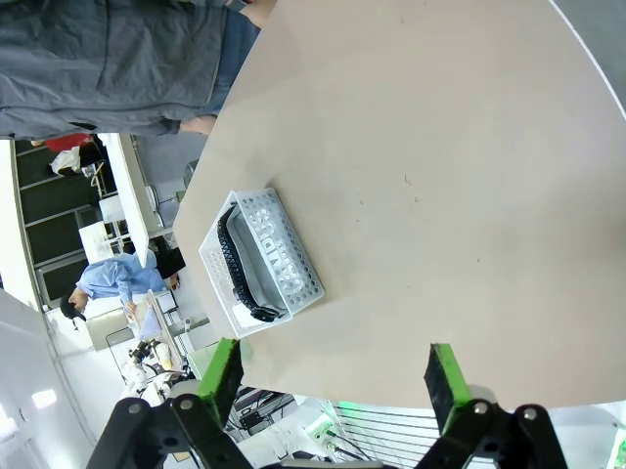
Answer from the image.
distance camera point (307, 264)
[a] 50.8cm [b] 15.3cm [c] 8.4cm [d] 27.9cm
a

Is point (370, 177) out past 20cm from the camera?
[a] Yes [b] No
a

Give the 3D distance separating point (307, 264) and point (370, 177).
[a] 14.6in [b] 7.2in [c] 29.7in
b

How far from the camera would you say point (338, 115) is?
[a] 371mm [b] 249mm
a

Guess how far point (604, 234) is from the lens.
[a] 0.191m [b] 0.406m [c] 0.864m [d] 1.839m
a

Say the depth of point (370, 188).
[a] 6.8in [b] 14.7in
b

